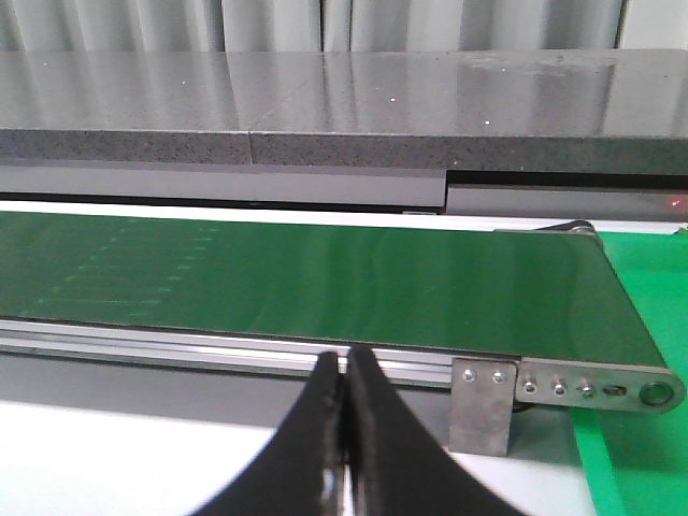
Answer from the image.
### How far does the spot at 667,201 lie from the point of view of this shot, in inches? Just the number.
22.9

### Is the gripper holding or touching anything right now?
Nothing that can be seen

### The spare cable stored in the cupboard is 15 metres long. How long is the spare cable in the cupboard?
15 metres

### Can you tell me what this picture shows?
A dark green panel with a silver metal edge sits in front of a grey slab, with a bright green area at the right and a blurry dark pointed shape at the bottom.

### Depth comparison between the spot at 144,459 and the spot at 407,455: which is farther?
spot at 144,459

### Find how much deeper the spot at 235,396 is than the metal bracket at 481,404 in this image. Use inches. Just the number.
2.7

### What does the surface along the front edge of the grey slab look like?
Speckled, like stone

